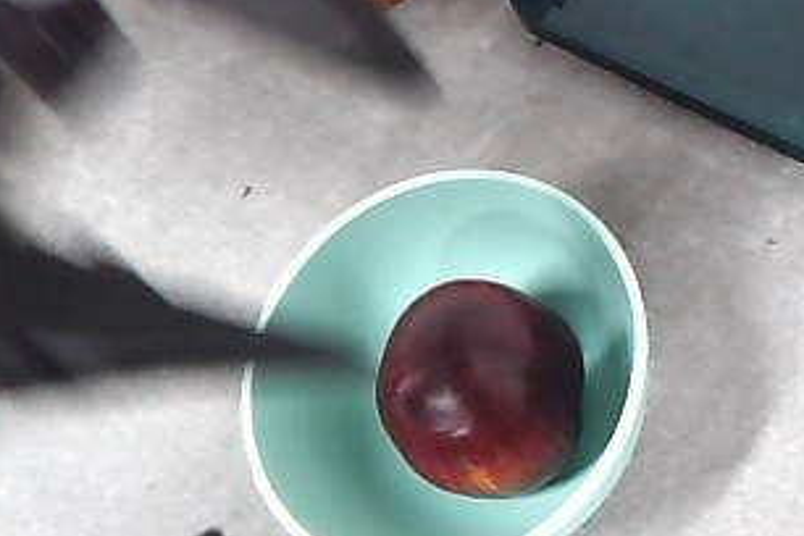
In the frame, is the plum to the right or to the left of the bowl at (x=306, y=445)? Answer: right
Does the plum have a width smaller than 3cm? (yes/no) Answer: no
